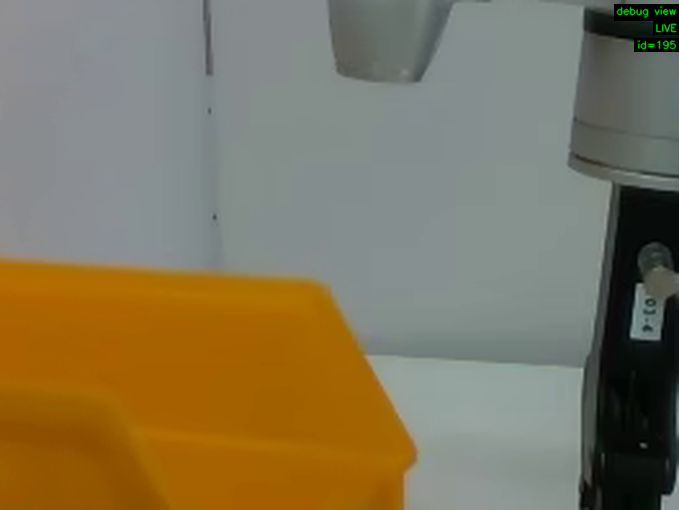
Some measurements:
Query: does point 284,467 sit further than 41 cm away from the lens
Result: Yes
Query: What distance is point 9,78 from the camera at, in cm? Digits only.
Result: 71.1
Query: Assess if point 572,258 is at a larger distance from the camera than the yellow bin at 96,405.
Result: Yes
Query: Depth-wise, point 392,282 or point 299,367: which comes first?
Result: point 299,367
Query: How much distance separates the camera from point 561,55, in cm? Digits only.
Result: 84.5
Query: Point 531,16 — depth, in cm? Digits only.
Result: 84.4
